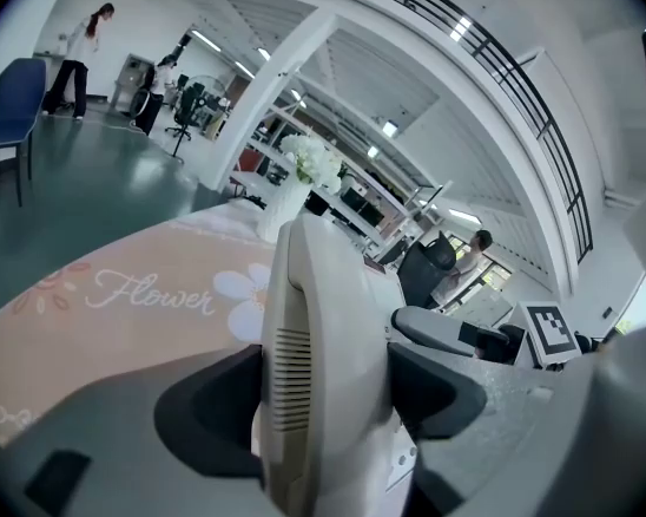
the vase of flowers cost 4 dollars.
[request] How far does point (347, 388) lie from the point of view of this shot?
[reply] Approx. 70 millimetres.
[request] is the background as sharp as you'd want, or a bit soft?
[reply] it's a bit soft, with the people and furniture further back looking blurry.
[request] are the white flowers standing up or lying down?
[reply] they're standing upright in a white vase.
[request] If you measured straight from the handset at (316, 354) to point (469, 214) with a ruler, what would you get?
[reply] Approx. 4119 millimetres.
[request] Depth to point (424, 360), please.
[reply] Approx. 73 millimetres.
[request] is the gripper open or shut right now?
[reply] partly open, closed around an object
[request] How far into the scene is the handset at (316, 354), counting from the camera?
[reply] Approx. 76 millimetres.
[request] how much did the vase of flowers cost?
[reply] it cost 4 dollars.
